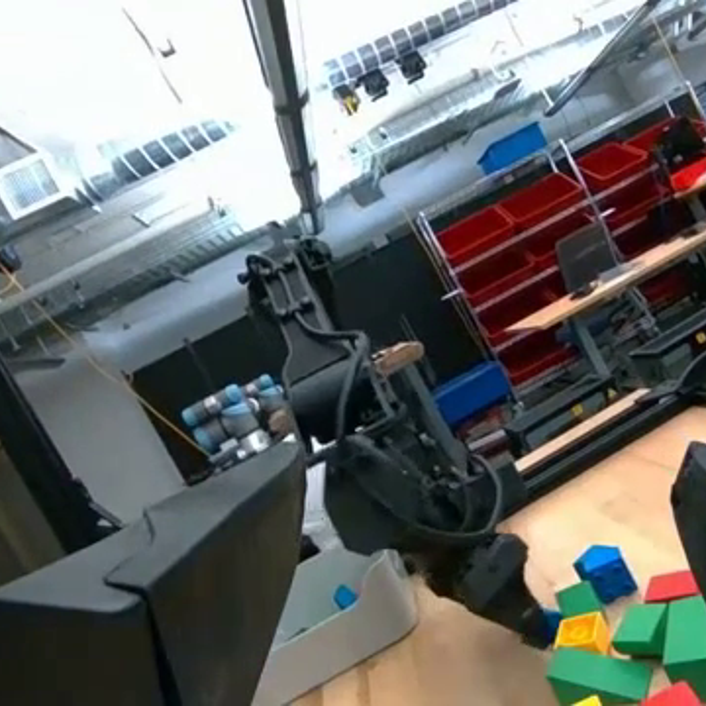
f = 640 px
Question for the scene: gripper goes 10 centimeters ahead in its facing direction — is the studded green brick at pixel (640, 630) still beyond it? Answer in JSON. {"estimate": true}
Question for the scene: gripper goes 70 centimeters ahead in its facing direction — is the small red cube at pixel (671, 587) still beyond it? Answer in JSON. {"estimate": false}
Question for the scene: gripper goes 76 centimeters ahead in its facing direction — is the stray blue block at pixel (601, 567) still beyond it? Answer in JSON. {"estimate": false}
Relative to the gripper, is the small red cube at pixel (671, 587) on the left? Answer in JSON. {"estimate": false}
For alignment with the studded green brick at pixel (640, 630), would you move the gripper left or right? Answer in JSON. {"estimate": "right"}
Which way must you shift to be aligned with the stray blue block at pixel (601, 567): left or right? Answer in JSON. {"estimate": "right"}
